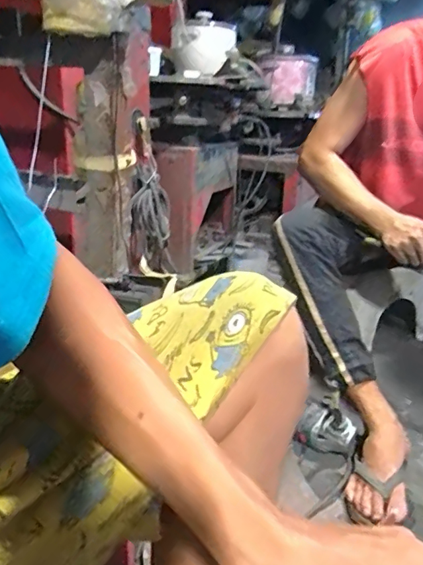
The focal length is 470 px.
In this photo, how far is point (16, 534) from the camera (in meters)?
0.284

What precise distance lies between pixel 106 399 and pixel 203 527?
89 mm

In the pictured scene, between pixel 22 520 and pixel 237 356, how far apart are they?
0.168 m

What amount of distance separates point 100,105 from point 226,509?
0.590 m

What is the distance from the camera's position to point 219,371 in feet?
1.110

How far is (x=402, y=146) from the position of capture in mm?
1000

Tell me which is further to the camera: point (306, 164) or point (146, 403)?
point (306, 164)

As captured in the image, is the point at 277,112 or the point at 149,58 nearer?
the point at 149,58

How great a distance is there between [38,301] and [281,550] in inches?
7.44

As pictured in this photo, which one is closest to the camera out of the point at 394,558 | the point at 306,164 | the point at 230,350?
the point at 394,558

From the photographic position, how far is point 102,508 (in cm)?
30.6

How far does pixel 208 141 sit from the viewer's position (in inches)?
59.27

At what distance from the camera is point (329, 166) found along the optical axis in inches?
40.10

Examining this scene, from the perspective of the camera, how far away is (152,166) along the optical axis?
49.20 inches

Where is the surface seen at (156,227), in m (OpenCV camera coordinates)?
(-0.147, -0.149, 1.247)

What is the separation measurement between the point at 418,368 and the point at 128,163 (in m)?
0.990

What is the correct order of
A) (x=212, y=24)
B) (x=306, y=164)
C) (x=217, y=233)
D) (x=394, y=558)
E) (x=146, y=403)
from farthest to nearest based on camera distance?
(x=217, y=233) → (x=212, y=24) → (x=306, y=164) → (x=146, y=403) → (x=394, y=558)

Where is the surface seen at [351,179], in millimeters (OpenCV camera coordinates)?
(311, -228, 1019)

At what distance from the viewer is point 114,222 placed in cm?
72.5

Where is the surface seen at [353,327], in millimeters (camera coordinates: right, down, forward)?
(265, 84, 873)

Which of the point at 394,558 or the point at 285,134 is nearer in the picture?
the point at 394,558

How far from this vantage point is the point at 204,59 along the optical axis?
1386mm

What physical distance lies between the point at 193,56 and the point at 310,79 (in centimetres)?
79.5
